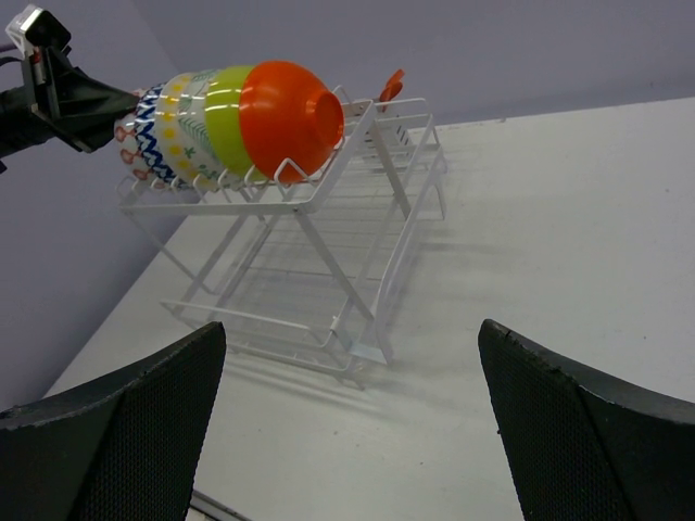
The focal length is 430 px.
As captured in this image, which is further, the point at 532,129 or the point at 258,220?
the point at 258,220

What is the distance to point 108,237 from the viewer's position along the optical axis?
0.872 m

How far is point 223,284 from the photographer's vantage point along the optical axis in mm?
747

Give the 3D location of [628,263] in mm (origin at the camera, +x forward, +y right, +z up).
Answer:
(478, 308, 5)

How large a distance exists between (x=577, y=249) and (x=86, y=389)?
54.0 cm

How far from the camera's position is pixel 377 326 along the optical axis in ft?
1.653

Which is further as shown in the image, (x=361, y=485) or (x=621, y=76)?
(x=621, y=76)

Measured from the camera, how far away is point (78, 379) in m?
0.741

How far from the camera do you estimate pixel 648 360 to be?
0.406m

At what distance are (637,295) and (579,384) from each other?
0.444 meters

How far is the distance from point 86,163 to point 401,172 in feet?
2.009

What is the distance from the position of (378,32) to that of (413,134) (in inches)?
7.28

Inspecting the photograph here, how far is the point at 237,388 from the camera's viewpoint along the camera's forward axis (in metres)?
0.586

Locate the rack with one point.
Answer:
(376, 217)

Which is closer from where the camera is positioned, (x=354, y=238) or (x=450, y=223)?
(x=450, y=223)

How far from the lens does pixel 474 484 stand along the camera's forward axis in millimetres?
397

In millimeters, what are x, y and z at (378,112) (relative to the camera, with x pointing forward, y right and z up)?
(674, 35, 245)

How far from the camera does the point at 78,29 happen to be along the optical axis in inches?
31.62
